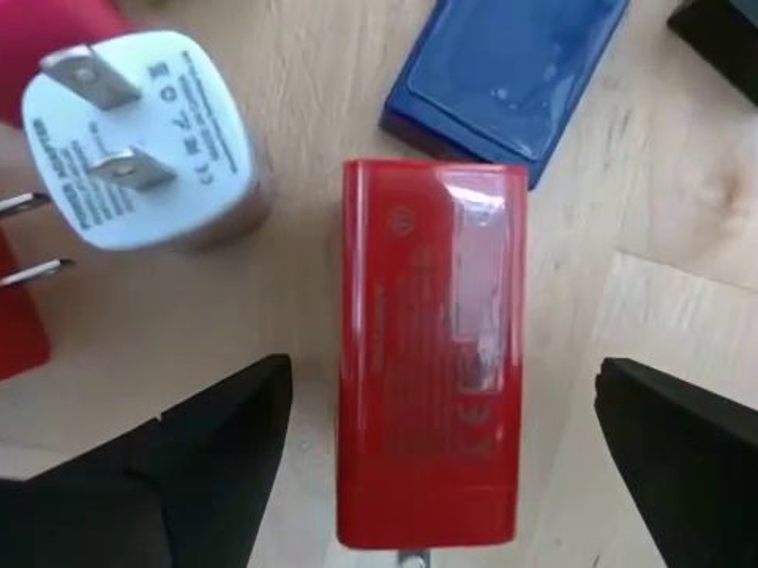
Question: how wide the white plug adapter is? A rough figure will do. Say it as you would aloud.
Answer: Three centimetres.

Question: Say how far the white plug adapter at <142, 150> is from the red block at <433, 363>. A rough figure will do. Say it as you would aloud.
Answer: Five centimetres.

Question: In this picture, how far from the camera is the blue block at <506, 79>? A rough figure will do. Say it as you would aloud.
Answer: Ten centimetres.

